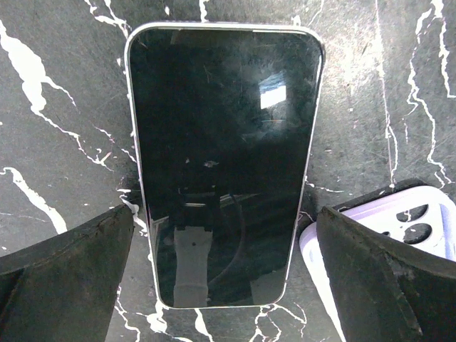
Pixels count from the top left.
Q: i need the depth for the phone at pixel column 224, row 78
1) 37.0 cm
2) 20.2 cm
3) 11.1 cm
4) 67.6 cm
A: 3)
Q: how much to nudge the hand left or right for the phone
Measure in centimetres.
A: Right by 0.1 cm
